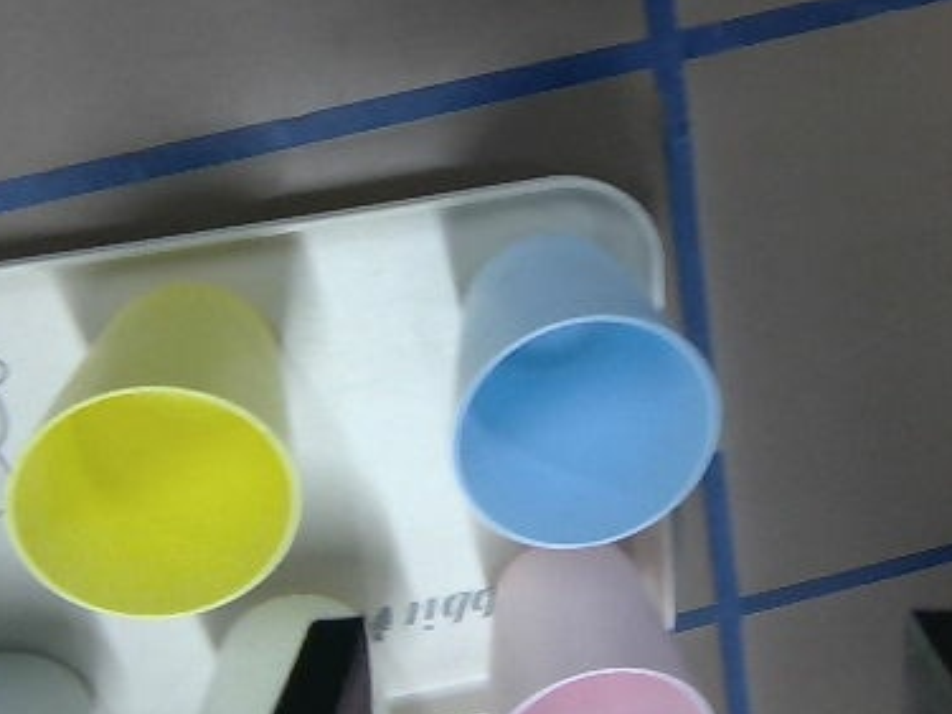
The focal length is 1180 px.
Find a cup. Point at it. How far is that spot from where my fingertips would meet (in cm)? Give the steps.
Where the fingertips would meet: pixel (633, 663), depth ≈ 16.0 cm
Cup: pixel (156, 489), depth ≈ 34.1 cm
Ahead = object depth - fingertip depth = 34.1 - 16.0 = 18.1 cm
Right of the fingertips ≈ -12.4 cm
Down from the fingertips ≈ 1.4 cm
Total distance = √(ahead² + right² + down²) = √(18.1² + (-12.4)² + 1.4²) = 22.0 cm
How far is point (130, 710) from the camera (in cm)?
43.9
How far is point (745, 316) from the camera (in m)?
0.421
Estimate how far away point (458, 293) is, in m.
0.392
